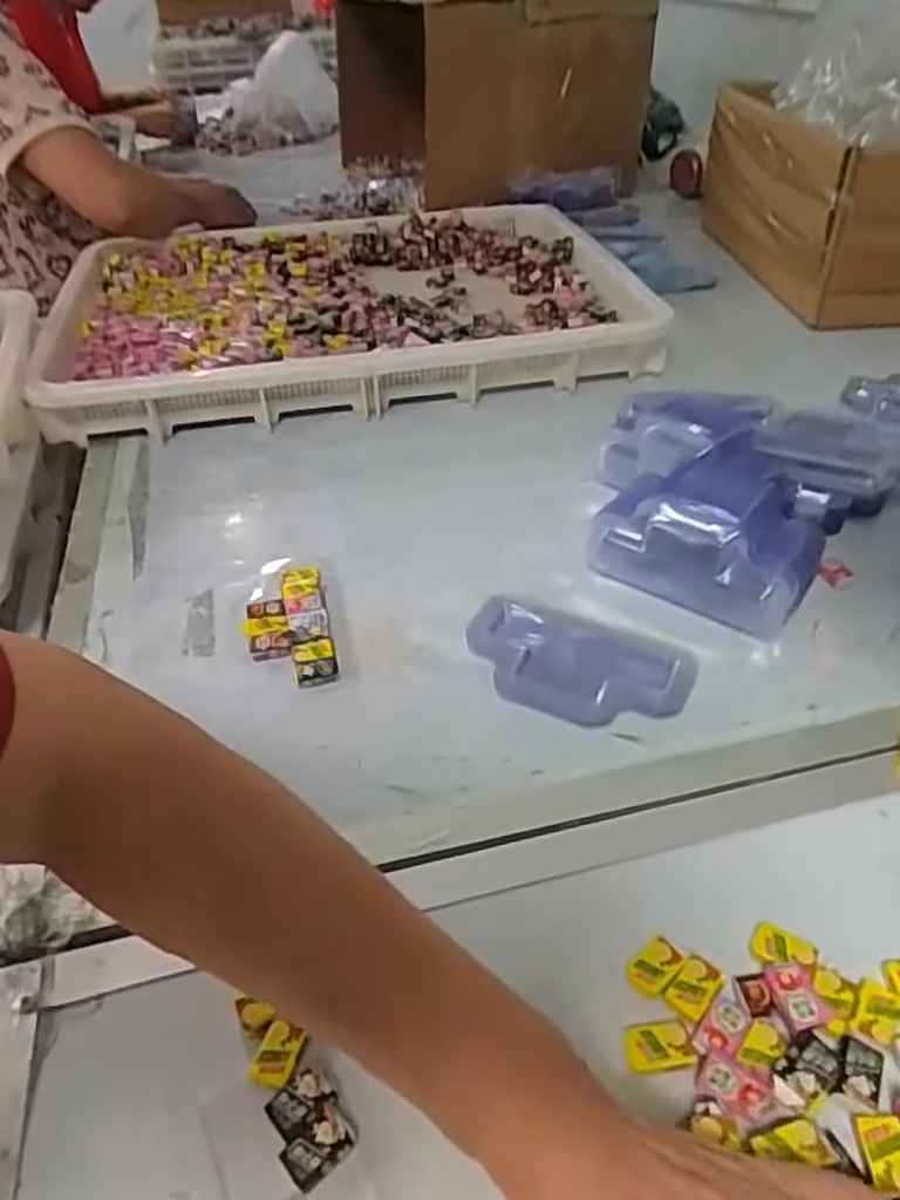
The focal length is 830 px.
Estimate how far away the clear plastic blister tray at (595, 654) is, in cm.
51.7
